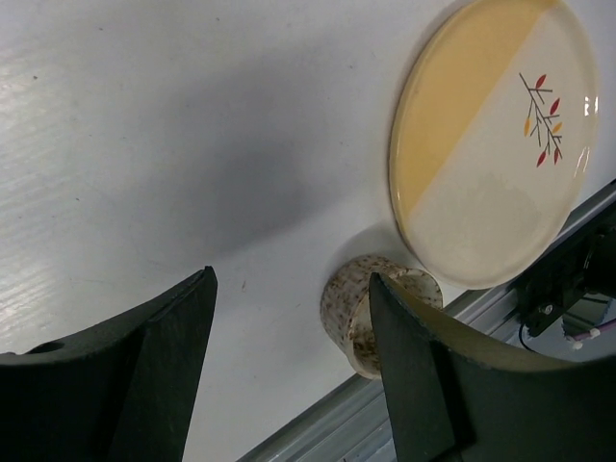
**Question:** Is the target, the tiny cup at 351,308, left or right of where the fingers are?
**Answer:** Pretty sure it's right.

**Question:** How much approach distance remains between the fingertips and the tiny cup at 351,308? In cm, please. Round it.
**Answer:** Approx. 2 centimetres.

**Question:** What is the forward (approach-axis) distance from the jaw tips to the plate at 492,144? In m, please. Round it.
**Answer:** 0.14 metres along the approach axis.

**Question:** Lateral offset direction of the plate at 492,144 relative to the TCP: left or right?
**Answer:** I'd say right.

